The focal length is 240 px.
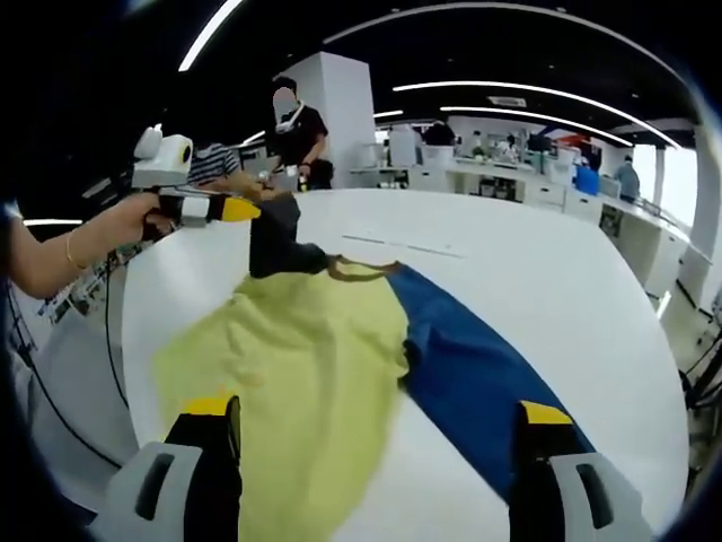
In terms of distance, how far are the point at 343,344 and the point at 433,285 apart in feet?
0.540

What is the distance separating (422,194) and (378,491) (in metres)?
0.995

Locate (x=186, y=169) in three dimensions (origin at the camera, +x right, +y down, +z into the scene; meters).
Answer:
(-0.226, -0.148, 0.197)

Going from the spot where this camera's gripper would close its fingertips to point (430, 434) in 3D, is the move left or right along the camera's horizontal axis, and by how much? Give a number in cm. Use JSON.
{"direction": "right", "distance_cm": 3.7}

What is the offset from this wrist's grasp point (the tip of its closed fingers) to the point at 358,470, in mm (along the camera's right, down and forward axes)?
(-22, 81, 17)

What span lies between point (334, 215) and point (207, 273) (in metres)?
0.448

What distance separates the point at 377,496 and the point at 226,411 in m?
0.129

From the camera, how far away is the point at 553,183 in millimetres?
1535

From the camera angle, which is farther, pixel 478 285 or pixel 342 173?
pixel 342 173

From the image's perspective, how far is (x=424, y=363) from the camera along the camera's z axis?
0.749 ft

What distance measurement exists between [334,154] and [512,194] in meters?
3.456

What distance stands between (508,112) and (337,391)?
6.900 metres

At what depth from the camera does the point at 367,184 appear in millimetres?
2911

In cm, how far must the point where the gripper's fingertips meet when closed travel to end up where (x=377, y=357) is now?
11.5

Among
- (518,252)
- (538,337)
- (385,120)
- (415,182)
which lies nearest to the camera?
(538,337)

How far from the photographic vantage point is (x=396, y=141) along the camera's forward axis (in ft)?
6.966

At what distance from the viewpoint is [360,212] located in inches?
29.71

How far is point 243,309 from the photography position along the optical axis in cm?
29.6

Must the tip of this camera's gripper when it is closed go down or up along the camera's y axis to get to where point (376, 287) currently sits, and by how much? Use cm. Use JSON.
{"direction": "up", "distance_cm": 6.1}

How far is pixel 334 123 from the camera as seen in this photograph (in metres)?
2.355

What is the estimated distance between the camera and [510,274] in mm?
360

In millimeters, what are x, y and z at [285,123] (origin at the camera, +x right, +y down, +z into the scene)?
(-587, -1139, 1254)

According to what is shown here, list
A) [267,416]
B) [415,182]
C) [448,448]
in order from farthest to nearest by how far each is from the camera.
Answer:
[415,182]
[267,416]
[448,448]

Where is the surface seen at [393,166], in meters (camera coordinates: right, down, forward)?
(0.220, -1.329, 2.299)

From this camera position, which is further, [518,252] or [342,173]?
[342,173]

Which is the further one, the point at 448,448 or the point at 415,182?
the point at 415,182

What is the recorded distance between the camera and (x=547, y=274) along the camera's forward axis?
34.9 cm
